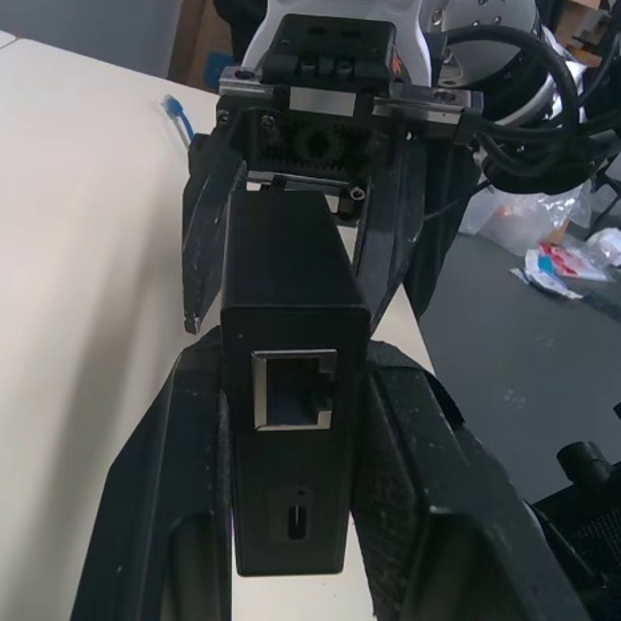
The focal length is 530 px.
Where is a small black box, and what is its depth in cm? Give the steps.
Location: (295, 313)
Opposite edges: (224, 381), (361, 381)
Apparent size = 361 - 224 = 137 px
Actual size: about 1.9 cm
Depth = focal length * actual size / apparent size = 530 * 1.9 / 137 = 7.4 cm
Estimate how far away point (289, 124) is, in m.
0.16
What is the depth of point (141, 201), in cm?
36.0
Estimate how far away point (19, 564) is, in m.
0.16
